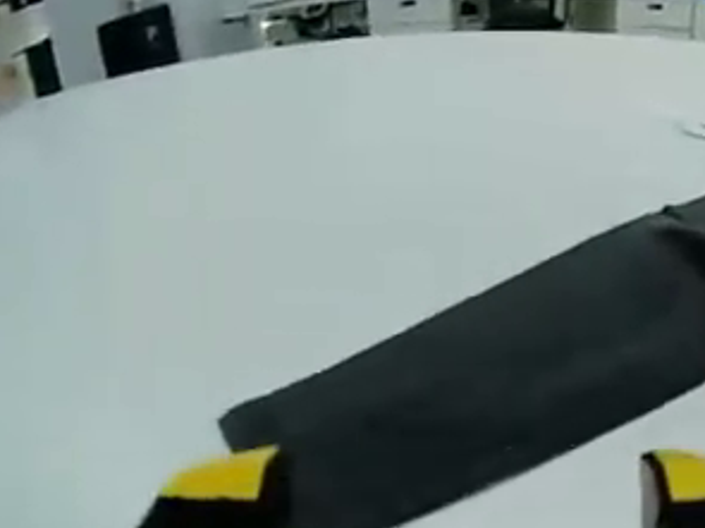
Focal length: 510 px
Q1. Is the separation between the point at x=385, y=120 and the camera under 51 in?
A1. yes

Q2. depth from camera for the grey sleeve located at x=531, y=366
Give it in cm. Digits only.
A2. 23.1

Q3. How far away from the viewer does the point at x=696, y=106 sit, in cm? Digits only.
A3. 50.1

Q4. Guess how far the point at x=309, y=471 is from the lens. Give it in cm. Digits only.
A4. 20.7

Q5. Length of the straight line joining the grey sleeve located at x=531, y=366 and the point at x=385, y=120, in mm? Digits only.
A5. 391

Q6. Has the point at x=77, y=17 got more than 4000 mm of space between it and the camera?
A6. no

